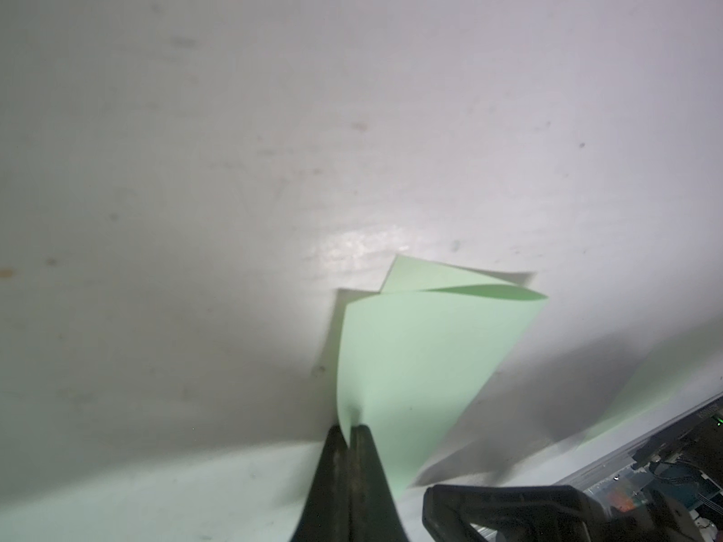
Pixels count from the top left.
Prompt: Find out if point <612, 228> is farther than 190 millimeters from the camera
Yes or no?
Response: No

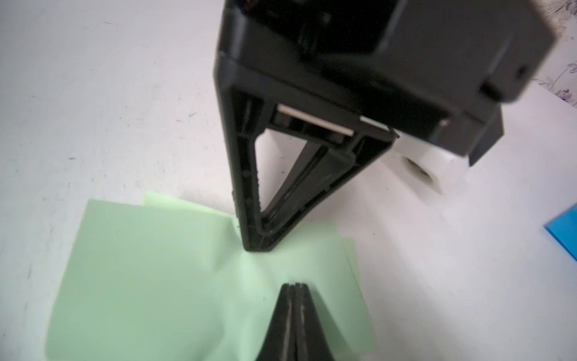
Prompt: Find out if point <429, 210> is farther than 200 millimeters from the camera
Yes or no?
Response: No

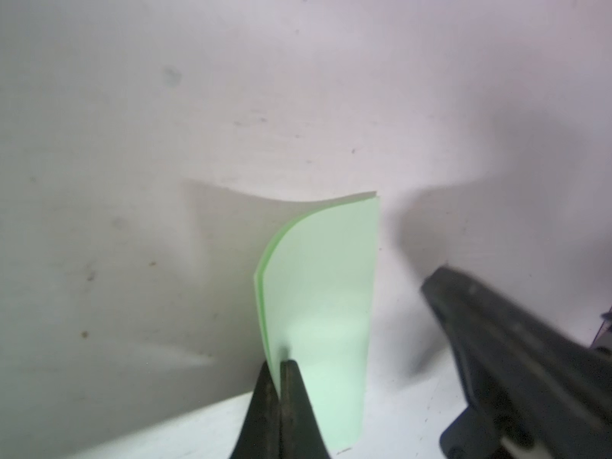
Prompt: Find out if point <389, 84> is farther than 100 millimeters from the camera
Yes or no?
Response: No

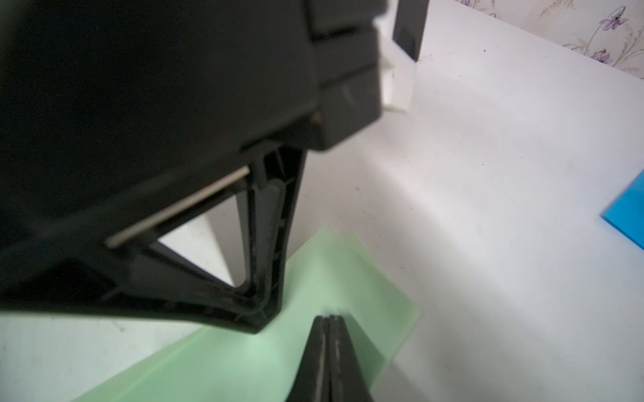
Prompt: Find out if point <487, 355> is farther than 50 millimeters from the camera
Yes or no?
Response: Yes

